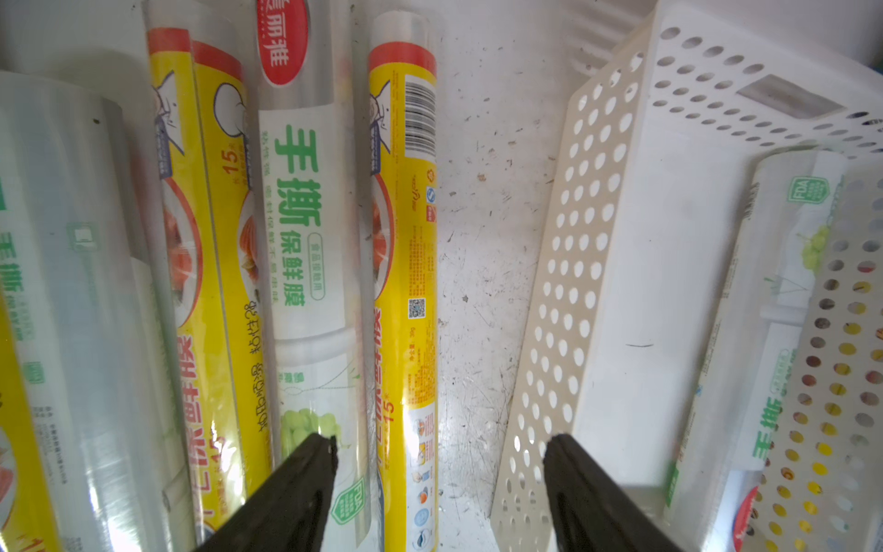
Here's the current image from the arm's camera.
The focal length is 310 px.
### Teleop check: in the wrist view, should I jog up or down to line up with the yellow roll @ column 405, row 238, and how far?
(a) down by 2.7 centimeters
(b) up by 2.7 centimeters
(b)

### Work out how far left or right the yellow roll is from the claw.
left by 1.9 centimeters

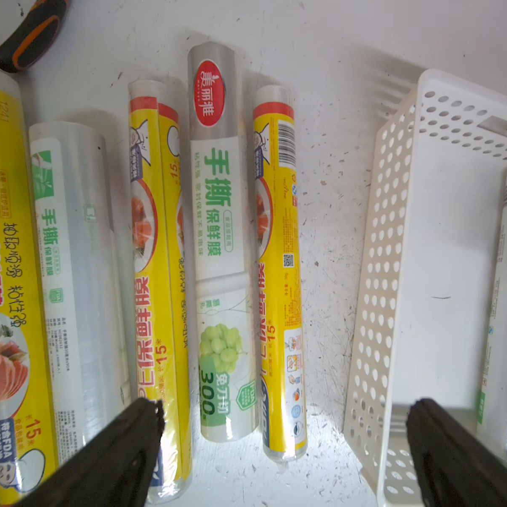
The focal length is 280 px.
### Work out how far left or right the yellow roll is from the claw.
left by 0.6 centimeters

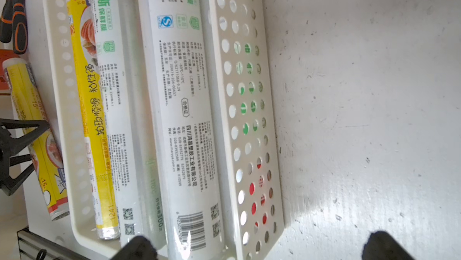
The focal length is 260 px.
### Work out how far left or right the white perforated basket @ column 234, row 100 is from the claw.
left by 1.3 centimeters

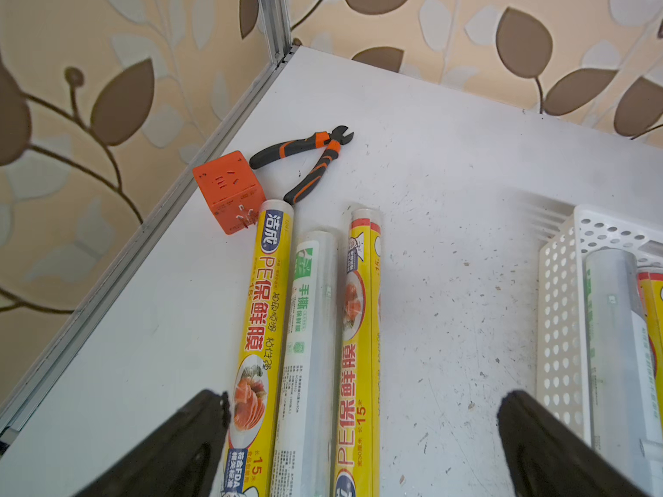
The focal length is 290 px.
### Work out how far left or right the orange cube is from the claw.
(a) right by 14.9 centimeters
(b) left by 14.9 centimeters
(b)

